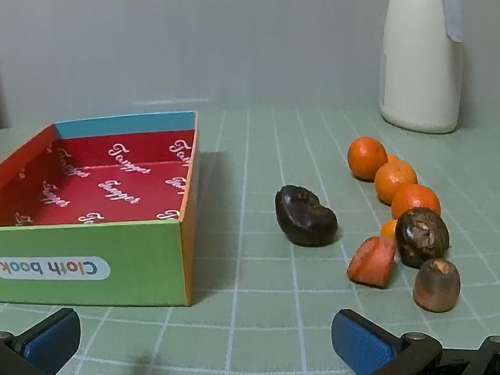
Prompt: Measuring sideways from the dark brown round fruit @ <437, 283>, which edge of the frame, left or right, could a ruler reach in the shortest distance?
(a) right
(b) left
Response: (a) right

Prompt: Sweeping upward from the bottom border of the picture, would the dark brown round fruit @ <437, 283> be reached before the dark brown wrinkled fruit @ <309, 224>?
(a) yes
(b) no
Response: (a) yes

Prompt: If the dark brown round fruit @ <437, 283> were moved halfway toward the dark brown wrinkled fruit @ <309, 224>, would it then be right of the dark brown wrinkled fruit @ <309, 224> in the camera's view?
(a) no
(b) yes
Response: (b) yes

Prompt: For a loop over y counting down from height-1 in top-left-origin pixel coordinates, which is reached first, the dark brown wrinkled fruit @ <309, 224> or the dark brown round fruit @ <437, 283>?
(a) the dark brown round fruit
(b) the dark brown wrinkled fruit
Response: (a) the dark brown round fruit

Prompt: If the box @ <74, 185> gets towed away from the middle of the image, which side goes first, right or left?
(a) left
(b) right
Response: (a) left

